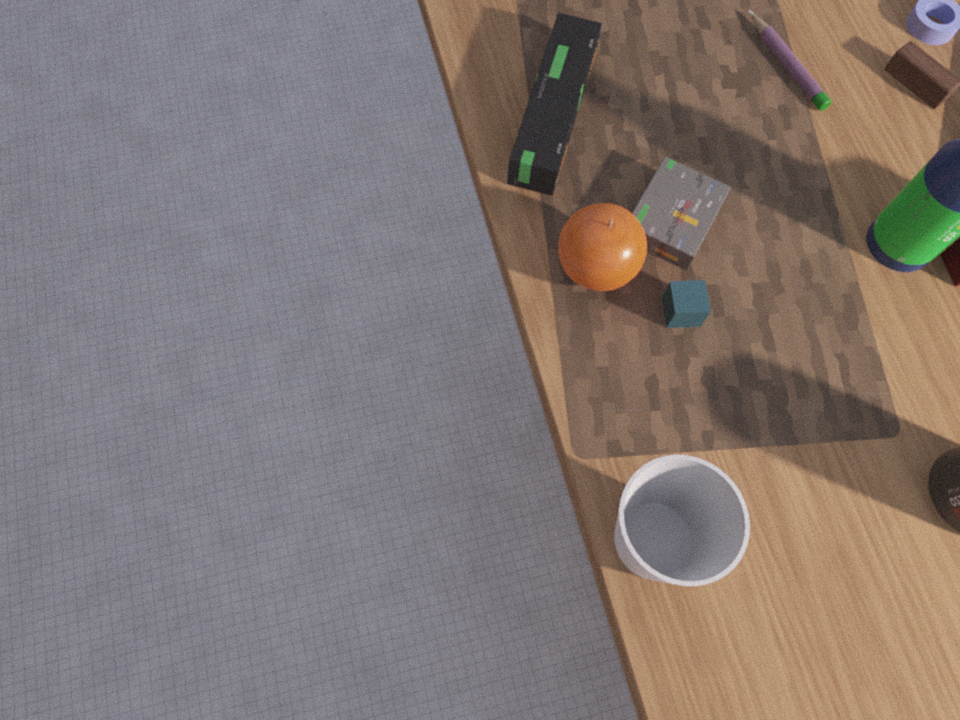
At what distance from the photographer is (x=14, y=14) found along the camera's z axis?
1.644 metres

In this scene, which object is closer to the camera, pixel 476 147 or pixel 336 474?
pixel 476 147

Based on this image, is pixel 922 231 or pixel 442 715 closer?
pixel 922 231

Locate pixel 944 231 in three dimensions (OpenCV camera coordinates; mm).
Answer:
(393, -109, 659)

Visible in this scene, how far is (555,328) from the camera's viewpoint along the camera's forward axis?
2.284ft

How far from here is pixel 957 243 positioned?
708 millimetres

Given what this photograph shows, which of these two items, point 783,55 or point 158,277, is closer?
point 783,55

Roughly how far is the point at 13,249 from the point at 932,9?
1.483m

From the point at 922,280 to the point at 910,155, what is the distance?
141mm

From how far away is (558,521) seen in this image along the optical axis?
4.182 feet

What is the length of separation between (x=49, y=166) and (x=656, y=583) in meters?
1.427

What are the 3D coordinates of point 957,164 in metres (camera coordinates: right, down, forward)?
(0.377, -0.154, 0.615)

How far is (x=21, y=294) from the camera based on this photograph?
1.403 meters

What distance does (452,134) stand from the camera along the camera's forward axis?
5.105ft

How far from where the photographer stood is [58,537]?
4.089ft

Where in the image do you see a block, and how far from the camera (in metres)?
(922, 74), 0.783 metres

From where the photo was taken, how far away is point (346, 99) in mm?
1582

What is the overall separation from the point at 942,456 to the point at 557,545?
2.302 feet
